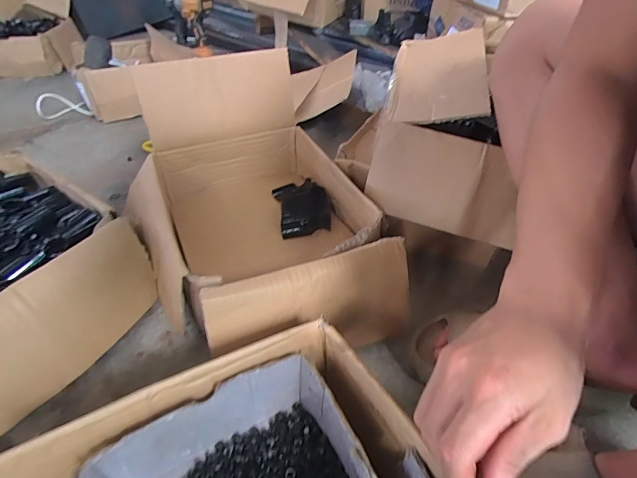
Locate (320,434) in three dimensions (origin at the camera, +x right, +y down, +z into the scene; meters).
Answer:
(0.002, 0.205, 0.390)

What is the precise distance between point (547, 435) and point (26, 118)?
1454mm

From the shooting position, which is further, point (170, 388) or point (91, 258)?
point (91, 258)

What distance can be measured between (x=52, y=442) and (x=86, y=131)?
98.0 cm

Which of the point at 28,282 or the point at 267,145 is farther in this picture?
the point at 267,145

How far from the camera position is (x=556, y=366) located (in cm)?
22.2

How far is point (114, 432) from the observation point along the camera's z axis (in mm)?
321

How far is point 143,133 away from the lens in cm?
100.3

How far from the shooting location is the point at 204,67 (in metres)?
0.615

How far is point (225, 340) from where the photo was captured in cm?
41.4

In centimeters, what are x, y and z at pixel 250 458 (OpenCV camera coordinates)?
(-6.9, 22.3, 37.9)

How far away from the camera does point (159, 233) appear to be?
49.2 cm

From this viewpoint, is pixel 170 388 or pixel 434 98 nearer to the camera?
pixel 170 388

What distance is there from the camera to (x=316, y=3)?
1.125 meters

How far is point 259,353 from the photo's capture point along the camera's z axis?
0.360 meters

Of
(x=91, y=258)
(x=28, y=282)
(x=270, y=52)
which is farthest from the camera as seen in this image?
(x=270, y=52)

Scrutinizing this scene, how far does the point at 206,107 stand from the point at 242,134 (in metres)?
0.081

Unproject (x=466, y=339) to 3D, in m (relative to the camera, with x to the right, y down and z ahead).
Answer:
(0.099, 0.067, 0.248)

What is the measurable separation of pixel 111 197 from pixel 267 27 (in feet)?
3.031

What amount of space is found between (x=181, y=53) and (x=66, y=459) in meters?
1.279

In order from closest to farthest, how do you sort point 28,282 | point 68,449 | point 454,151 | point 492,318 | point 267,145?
point 492,318
point 68,449
point 28,282
point 454,151
point 267,145

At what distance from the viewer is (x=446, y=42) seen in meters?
0.673

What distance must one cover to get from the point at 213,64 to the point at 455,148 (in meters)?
0.412
